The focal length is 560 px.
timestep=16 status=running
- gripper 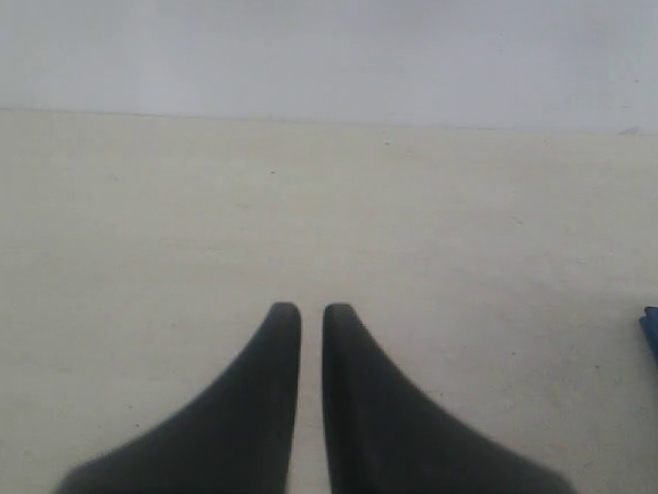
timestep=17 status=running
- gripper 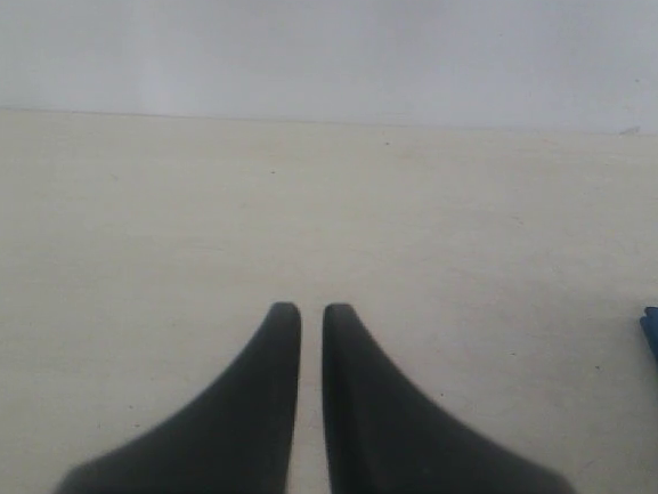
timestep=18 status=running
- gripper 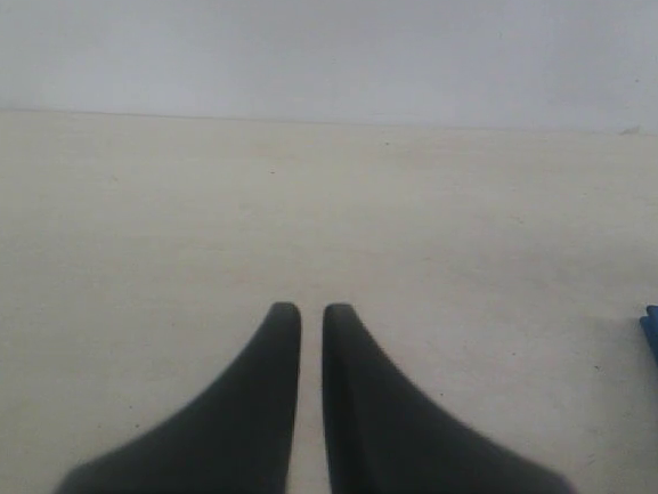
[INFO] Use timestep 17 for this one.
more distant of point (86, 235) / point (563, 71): point (563, 71)
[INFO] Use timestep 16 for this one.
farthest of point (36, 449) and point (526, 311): point (526, 311)
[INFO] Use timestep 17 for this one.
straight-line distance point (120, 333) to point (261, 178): 8.7 inches
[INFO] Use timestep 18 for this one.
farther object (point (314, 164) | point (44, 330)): point (314, 164)
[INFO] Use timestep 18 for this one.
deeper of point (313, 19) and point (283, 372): point (313, 19)
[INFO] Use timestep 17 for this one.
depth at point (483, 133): 25.2 inches
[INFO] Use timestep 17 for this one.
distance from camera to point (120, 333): 14.5 inches
